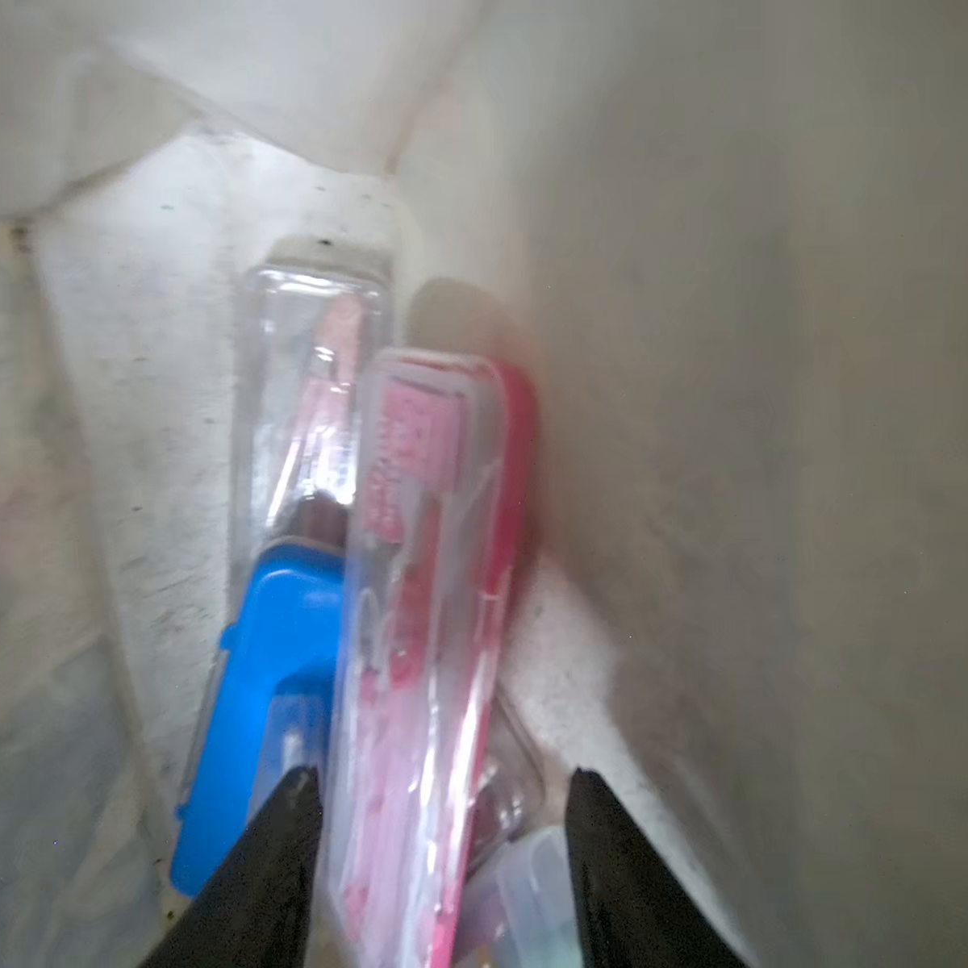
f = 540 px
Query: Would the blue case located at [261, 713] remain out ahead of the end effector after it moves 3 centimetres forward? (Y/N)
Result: Y.
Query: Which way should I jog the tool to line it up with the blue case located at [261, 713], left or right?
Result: It's left for the blue case located at [261, 713].
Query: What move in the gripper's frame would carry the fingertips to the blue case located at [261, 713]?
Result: Move the gripper 6.0 centimetres left, 4.3 centimetres down and 5.5 centimetres forward.
